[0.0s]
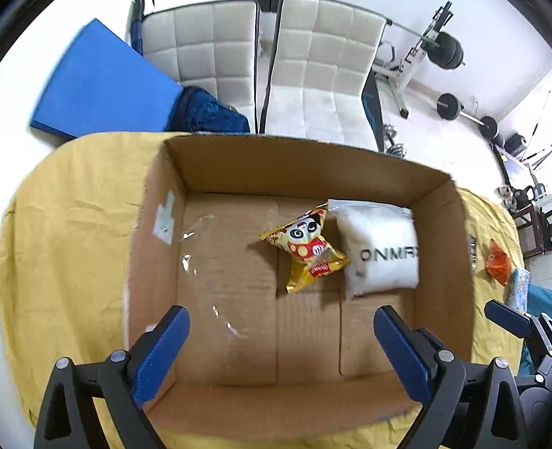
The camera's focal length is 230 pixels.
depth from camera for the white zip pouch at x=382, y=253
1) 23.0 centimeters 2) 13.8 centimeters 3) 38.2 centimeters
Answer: 1)
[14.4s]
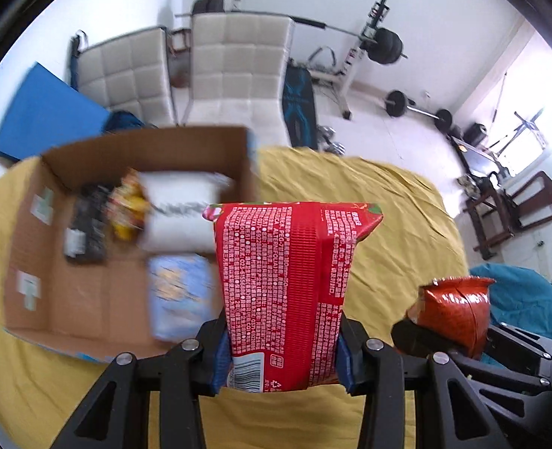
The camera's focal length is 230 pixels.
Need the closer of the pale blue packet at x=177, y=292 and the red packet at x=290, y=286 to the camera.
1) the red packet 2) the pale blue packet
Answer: 1)
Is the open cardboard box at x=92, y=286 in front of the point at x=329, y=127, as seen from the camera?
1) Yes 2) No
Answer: 1)
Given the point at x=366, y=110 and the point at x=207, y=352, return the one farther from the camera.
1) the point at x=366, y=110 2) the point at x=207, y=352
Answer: 1)
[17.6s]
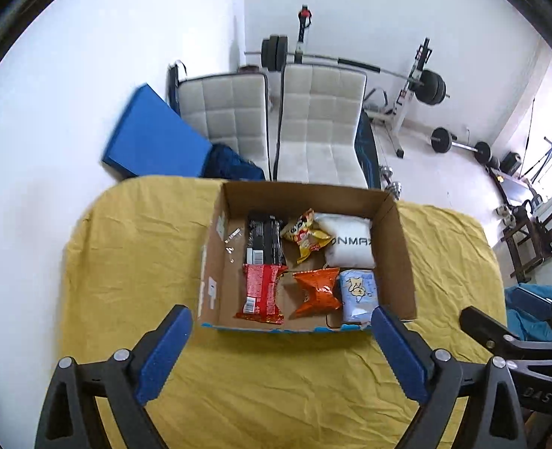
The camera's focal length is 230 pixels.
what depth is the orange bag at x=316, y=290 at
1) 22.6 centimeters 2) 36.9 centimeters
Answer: 2)
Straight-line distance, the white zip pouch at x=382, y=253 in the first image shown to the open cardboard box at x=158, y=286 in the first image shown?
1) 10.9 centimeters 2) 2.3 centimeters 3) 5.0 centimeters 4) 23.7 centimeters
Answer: 4)
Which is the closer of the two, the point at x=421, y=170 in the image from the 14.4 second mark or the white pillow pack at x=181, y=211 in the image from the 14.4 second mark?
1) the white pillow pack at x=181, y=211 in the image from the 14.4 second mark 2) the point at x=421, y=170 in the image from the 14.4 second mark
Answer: 1)
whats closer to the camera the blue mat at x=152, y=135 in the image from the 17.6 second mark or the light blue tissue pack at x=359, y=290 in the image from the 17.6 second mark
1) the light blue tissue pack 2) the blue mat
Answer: 1)
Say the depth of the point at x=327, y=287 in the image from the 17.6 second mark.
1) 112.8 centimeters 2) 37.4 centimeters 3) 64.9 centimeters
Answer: 2)
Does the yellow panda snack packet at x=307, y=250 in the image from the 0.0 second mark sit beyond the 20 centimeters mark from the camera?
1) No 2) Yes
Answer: 2)
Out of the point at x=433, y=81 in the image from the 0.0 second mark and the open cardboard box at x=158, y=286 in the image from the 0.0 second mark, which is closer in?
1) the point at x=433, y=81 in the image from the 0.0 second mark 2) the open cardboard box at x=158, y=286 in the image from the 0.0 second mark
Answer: 2)
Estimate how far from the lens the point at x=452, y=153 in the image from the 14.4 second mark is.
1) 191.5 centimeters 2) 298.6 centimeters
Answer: 1)
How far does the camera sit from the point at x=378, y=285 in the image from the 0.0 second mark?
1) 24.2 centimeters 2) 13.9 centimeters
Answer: 1)
